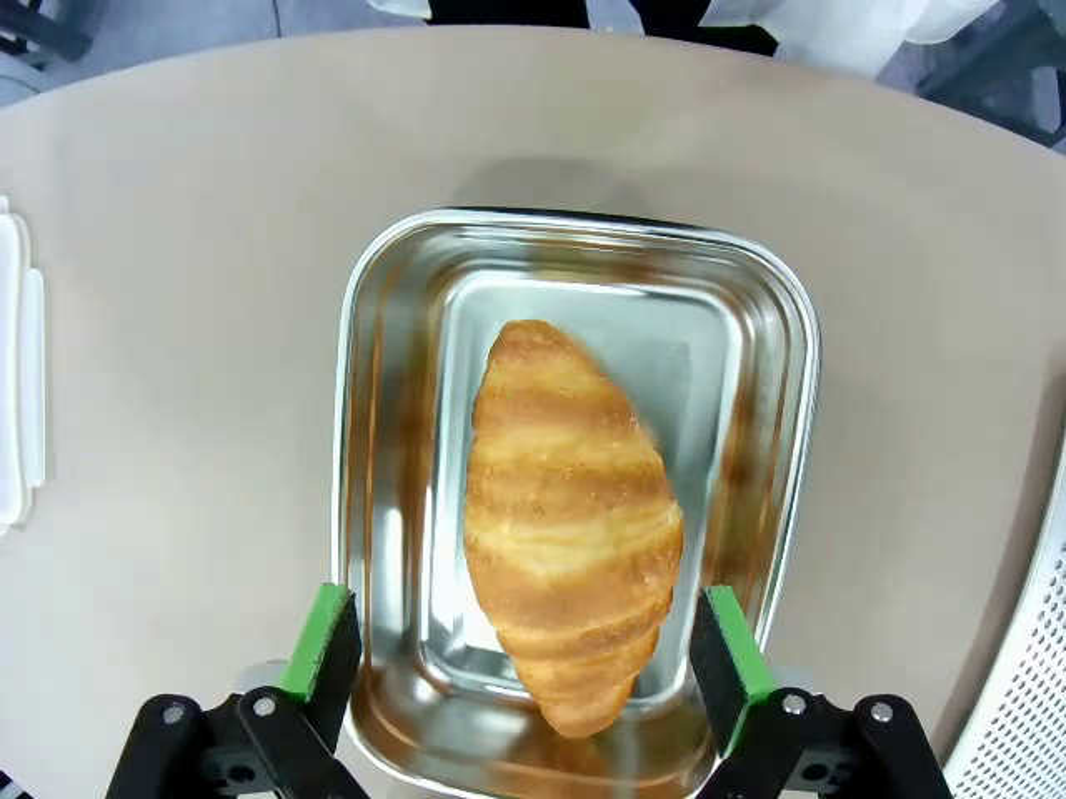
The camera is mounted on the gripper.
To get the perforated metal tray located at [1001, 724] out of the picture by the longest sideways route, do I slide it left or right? left
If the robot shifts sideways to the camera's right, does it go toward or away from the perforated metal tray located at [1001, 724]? toward
